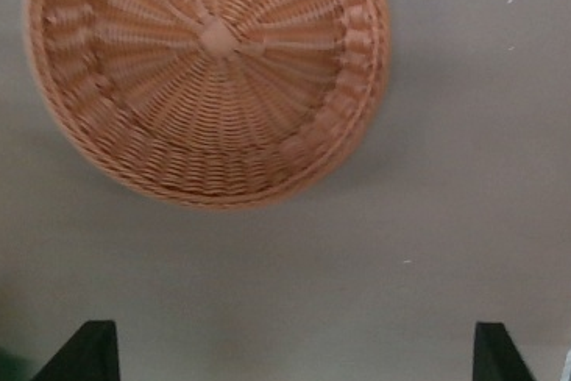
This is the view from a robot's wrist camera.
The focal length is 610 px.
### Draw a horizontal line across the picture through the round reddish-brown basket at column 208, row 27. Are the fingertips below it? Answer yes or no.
yes

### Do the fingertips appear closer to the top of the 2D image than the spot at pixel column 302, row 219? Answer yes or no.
no

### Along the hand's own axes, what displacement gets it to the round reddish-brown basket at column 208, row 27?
left 10.7 cm, up 8.6 cm, forward 39.0 cm

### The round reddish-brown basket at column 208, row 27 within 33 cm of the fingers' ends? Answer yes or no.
no

